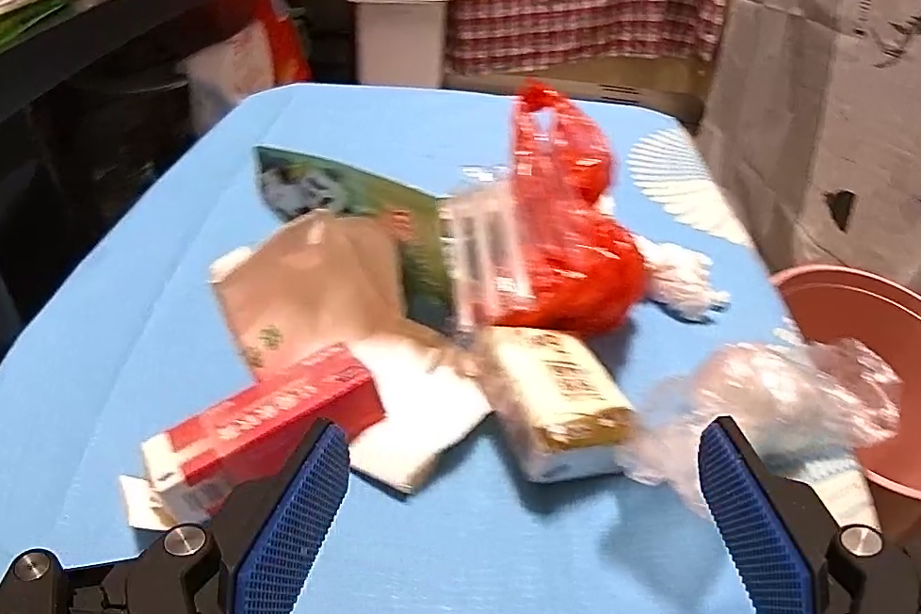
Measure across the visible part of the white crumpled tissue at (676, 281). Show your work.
Actual size ≈ 4.1 cm
Edge pixels: (666, 310), (688, 249)
Size in pixels = √((688 − 666)² + (310 − 249)²) = 65 px
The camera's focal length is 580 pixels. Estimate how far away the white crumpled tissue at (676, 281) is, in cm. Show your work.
Distance = focal length × actual size ÷ size in pixels = 580 × 4.1 ÷ 65 = 36.6 cm
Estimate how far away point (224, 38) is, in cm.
65.2
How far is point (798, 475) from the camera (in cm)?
24.8
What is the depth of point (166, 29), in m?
0.58
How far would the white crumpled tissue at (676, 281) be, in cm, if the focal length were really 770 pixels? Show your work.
Distance = focal length × actual size ÷ size in pixels = 770 × 4.1 ÷ 65 = 48.6 cm
